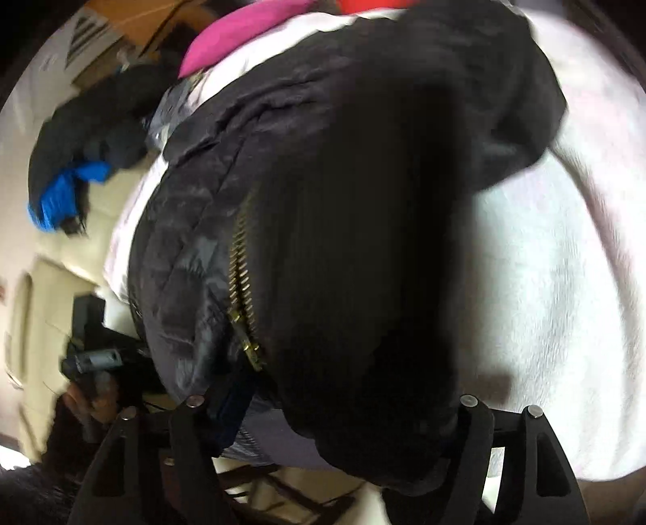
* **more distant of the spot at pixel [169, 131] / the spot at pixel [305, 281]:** spot at pixel [169, 131]
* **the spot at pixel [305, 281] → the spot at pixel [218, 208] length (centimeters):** 11
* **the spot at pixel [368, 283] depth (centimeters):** 9
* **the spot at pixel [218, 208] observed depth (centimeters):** 16
